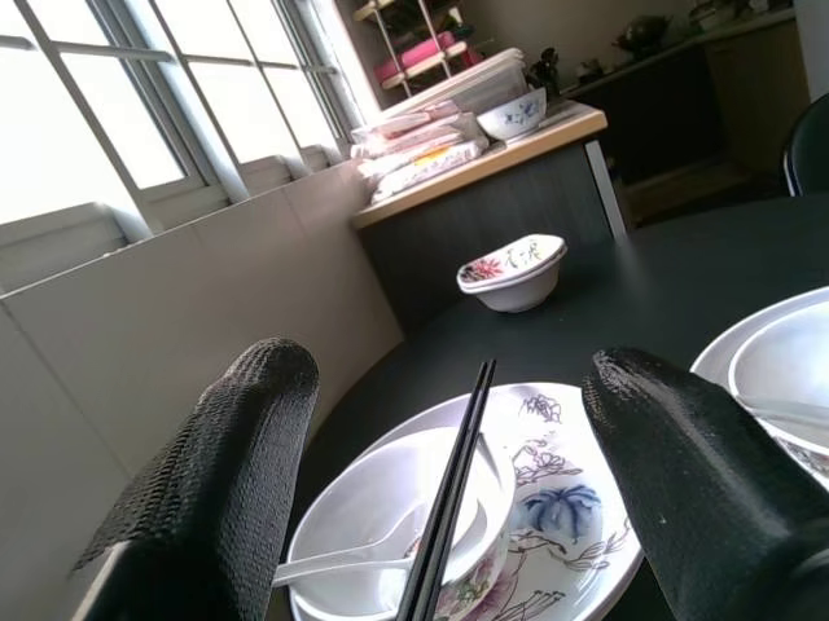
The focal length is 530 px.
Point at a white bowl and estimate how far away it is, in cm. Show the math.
Position in the image: (513, 119)
Endpoints: (486, 132), (546, 104)
Size in pixels = √((546 − 486)² + (132 − 104)²) = 66 px
Actual size ≈ 10.0 cm
Depth = focal length × actual size / size in pixels = 530 × 10.0 / 66 = 80.3 cm
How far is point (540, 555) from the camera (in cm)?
28.0
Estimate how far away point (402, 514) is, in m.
0.323
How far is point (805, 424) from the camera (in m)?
0.251
